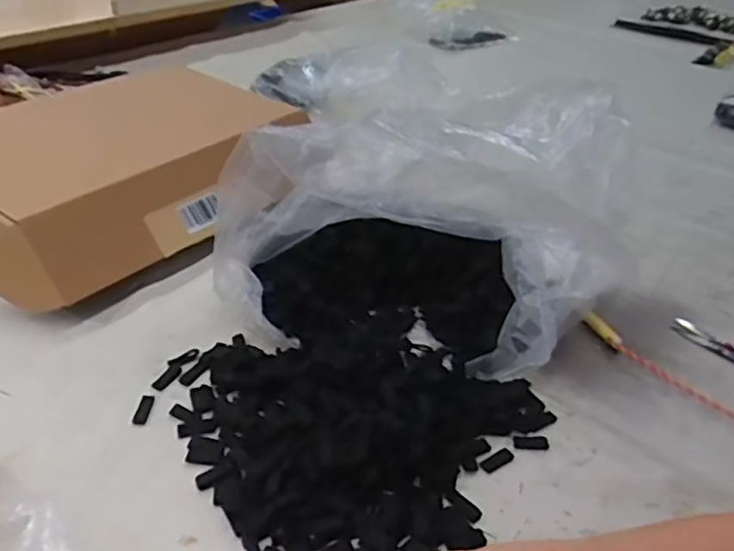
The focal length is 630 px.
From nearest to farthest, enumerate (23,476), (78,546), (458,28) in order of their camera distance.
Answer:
(78,546)
(23,476)
(458,28)

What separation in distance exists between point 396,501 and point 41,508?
22.4cm

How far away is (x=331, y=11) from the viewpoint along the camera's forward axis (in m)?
1.556

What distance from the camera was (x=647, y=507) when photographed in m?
0.430

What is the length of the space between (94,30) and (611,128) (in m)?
0.971

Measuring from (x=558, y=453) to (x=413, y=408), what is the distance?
0.374 ft

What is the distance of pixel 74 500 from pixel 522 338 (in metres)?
0.367

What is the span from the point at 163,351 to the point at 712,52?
4.910 feet

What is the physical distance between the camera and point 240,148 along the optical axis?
522mm

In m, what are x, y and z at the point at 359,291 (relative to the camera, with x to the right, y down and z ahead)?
(-0.007, 0.015, 0.600)

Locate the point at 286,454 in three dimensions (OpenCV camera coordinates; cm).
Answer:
(-5.4, 12.0, 42.3)

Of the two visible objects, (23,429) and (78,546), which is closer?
(78,546)

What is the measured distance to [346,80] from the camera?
3.463 ft

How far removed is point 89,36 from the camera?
3.846 feet

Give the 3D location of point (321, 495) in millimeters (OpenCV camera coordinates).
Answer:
(-29, 142, 406)

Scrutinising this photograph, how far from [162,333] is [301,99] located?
63.1cm

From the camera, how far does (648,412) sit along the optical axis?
1.706ft

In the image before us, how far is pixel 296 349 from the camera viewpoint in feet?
1.726

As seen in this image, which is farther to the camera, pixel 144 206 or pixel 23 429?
pixel 144 206

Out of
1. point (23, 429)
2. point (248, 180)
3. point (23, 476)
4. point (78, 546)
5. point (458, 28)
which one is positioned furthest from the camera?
point (458, 28)

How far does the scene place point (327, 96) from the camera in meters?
1.076

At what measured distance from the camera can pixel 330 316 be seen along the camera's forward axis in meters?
0.560

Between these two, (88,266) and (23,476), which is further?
(88,266)
